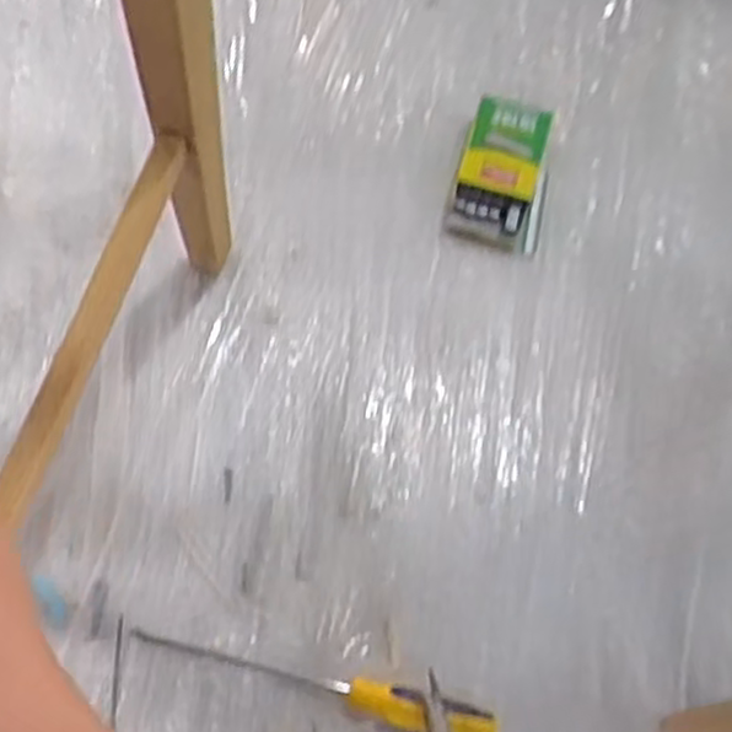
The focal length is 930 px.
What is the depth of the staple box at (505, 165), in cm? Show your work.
Edge pixels: (525, 103), (486, 242)
Real size ≈ 14.2 cm
Size in the image = √((525 − 486)² + (242 − 103)²) = 144 px
Depth = focal length × real size / size in the image = 930 × 14.2 / 144 = 91.7 cm
